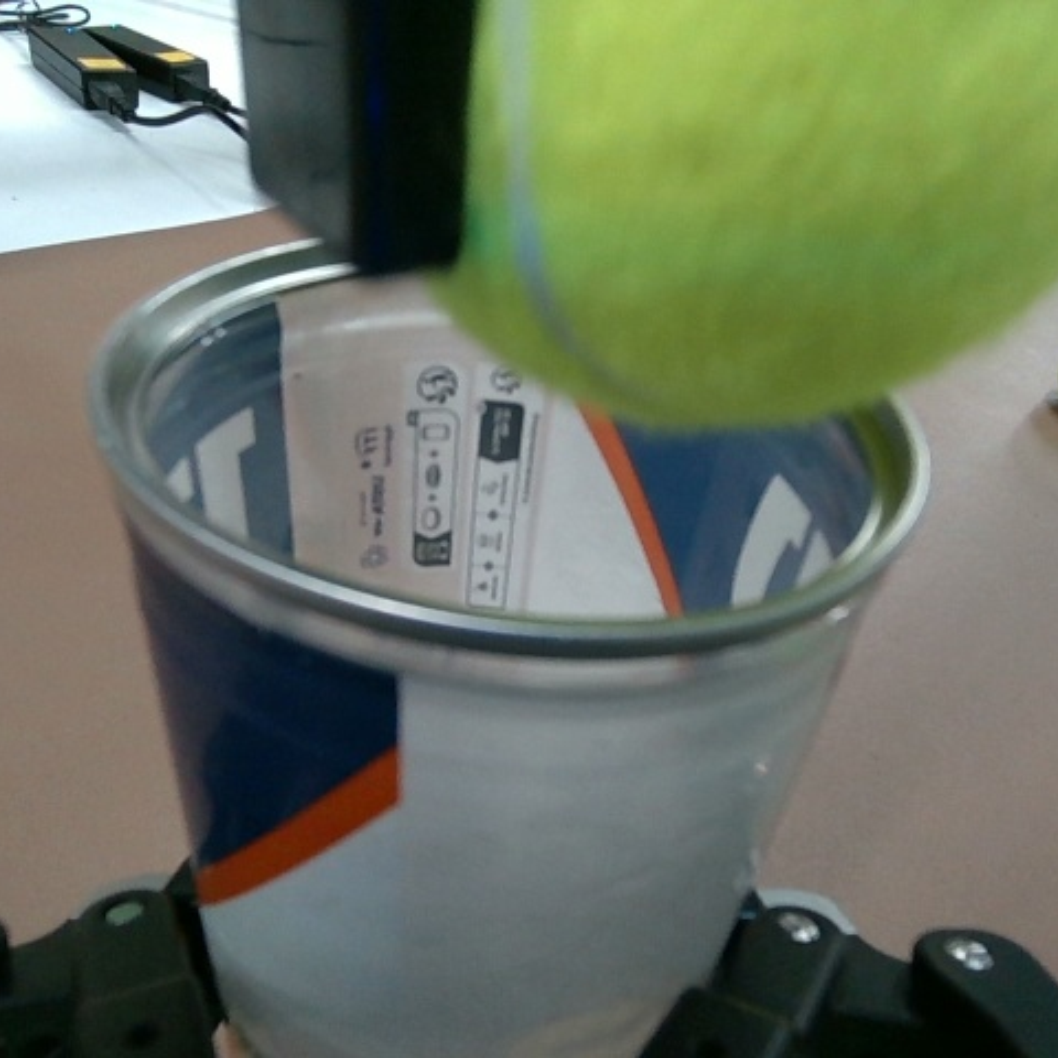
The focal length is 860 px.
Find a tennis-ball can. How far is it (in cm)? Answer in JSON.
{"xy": [499, 649], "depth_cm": 6.4}
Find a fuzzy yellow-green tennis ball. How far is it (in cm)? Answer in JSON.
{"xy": [748, 210], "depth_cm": 6.3}
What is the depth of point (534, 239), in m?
0.070
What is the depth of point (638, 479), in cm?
14.6
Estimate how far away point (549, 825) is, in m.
0.076
